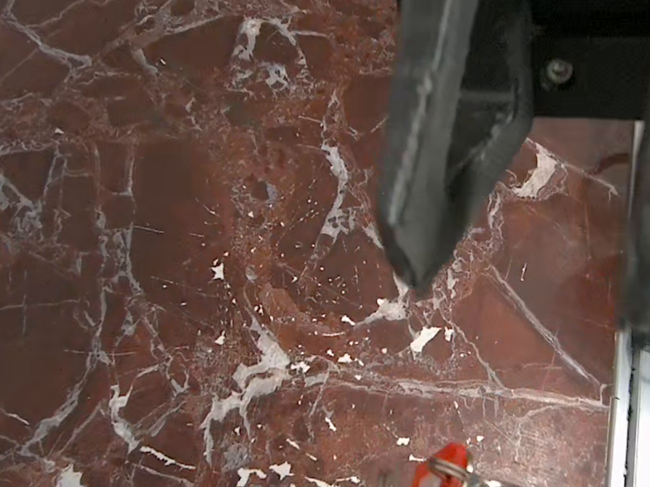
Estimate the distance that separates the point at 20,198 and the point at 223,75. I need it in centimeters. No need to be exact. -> 18
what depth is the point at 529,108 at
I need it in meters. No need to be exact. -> 0.13
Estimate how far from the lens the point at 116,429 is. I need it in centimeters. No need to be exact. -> 36
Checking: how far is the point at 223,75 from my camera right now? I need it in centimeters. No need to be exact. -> 51
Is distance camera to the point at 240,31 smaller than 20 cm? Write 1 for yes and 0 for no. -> 0
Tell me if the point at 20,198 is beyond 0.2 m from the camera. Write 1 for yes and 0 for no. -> 1
